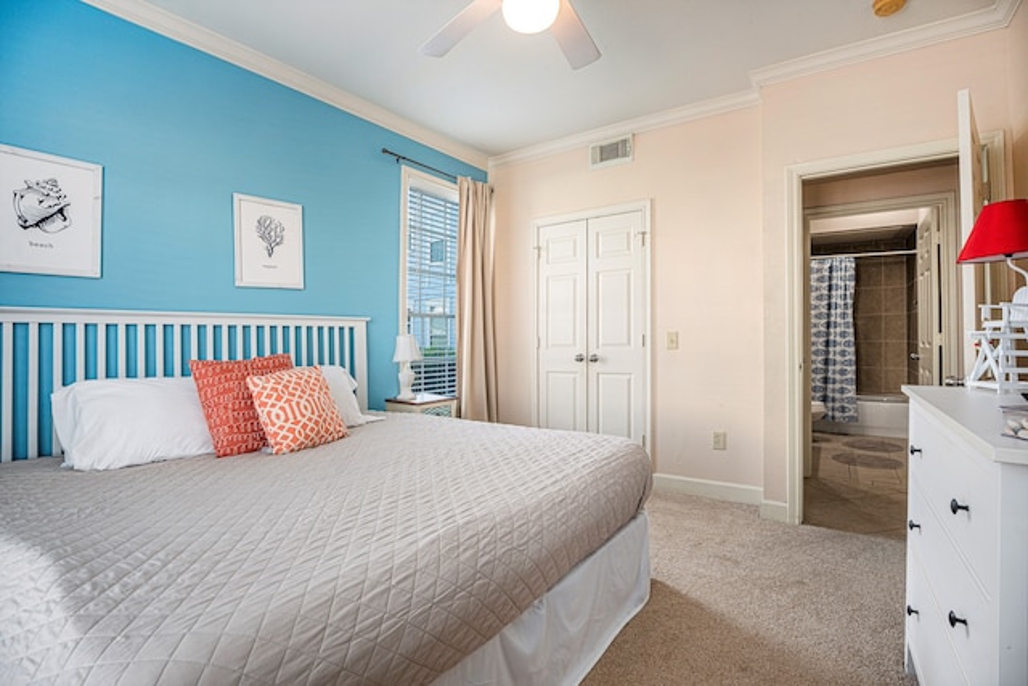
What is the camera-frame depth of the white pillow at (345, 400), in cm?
262.1
